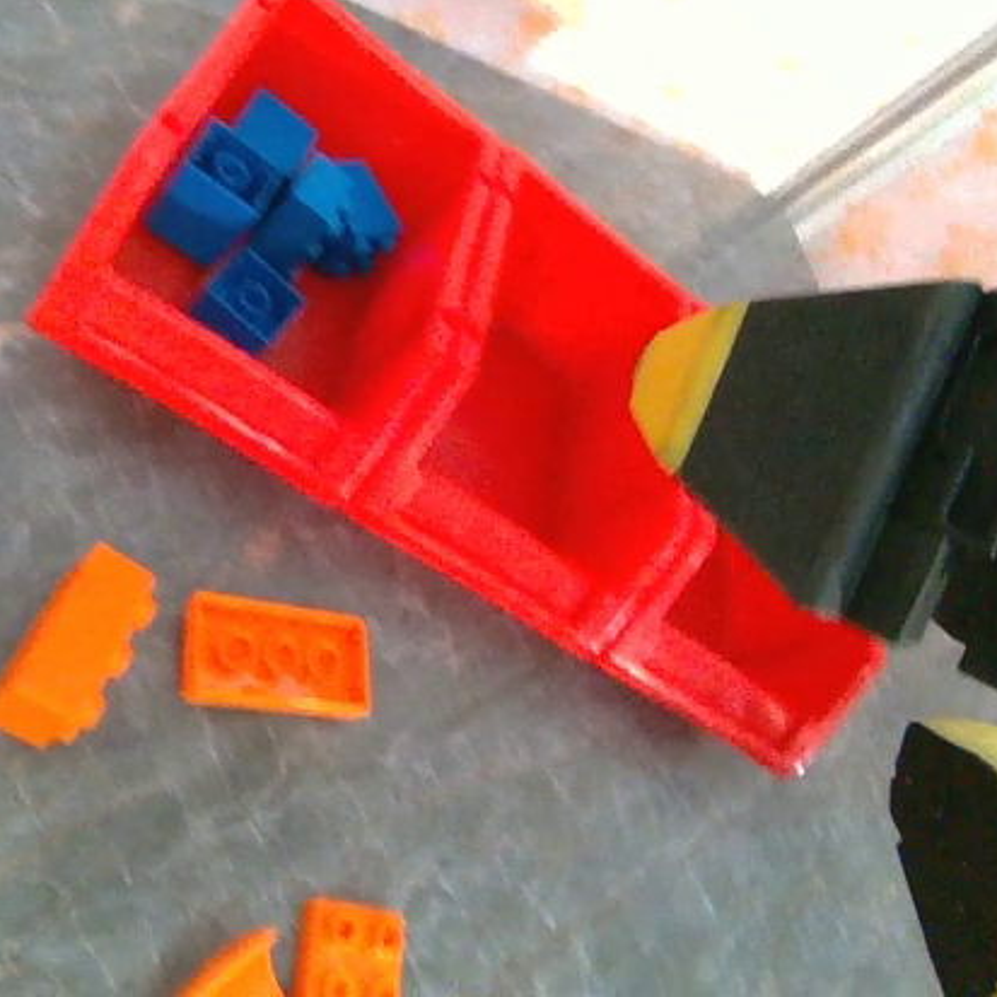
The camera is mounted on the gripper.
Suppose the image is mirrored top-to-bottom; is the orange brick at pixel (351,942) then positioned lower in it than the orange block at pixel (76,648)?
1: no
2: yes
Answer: 1
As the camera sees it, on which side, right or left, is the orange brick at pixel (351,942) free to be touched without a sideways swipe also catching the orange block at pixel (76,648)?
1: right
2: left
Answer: 1
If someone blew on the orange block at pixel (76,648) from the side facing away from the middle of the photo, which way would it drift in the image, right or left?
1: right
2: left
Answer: 1
